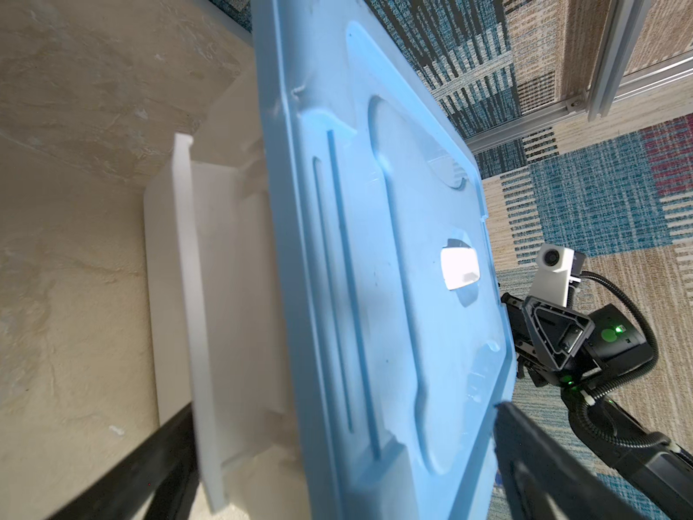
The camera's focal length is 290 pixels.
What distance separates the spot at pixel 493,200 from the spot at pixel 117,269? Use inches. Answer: Straight-line distance, the spot at pixel 493,200 to the spot at pixel 117,269: 29 inches.
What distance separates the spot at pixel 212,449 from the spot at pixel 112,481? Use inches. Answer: Straight-line distance, the spot at pixel 212,449 to the spot at pixel 112,481: 1 inch.
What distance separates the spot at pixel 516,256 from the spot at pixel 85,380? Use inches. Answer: Straight-line distance, the spot at pixel 516,256 to the spot at pixel 85,380: 30 inches.
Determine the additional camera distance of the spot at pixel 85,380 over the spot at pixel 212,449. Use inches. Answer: Measured from the camera, the spot at pixel 85,380 sits behind the spot at pixel 212,449 by 3 inches.
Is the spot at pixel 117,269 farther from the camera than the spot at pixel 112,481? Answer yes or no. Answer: yes
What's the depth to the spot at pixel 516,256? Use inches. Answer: Looking through the camera, the spot at pixel 516,256 is about 27 inches away.
